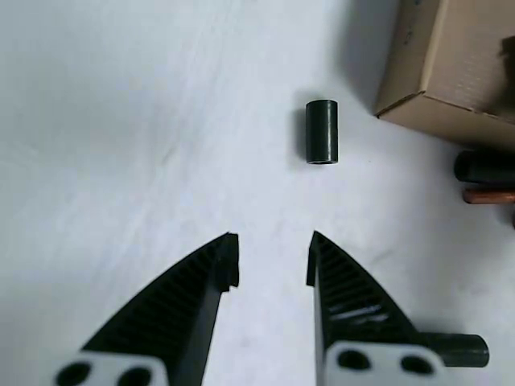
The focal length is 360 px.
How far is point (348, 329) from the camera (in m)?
0.085
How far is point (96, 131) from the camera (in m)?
0.216
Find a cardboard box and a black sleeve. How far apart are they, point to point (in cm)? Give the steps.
Cardboard box: at (450, 72), depth: about 24.7 cm
Black sleeve: at (323, 131), depth: about 21.1 cm
Difference in the image plane: about 10.3 cm
Depth difference = 24.7 - 21.1 = 3.6 cm
Distance = sqrt(difference in the image plane^2 + depth difference^2) = sqrt(10.3^2 + 3.6^2) = 10.9 cm
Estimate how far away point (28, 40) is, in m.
0.216
